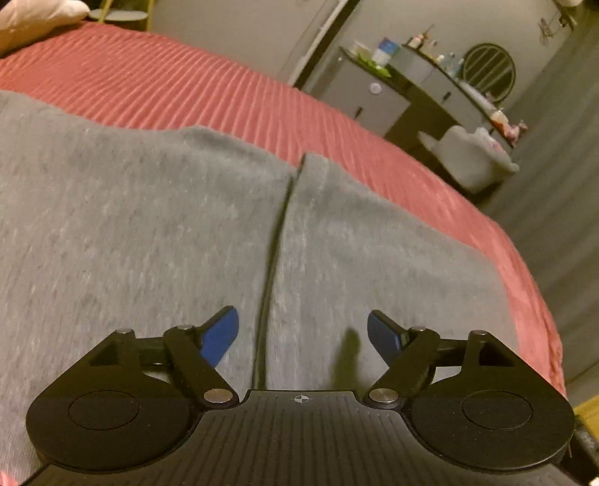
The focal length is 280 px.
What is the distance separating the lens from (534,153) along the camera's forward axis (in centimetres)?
116.7

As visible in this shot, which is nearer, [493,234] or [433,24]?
[493,234]

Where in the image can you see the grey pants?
[157, 232]

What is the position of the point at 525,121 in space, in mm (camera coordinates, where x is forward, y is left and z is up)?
(1270, -1475, 838)

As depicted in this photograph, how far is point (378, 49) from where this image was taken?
130.5 centimetres

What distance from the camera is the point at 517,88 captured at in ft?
4.275

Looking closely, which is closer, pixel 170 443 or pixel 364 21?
pixel 170 443

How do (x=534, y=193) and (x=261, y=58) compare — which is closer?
(x=534, y=193)

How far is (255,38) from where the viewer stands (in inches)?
53.84

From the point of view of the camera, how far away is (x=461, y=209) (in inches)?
21.13

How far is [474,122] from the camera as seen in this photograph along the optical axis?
127.7 centimetres

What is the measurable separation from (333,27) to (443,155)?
926 millimetres

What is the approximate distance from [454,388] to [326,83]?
149.8 cm

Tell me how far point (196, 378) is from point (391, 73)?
5.681 feet

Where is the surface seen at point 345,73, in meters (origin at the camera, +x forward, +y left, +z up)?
(1.189, -0.205, 0.870)

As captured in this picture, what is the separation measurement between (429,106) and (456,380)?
1627mm

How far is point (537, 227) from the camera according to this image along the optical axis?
1.072 m

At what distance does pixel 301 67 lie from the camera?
1.311 m
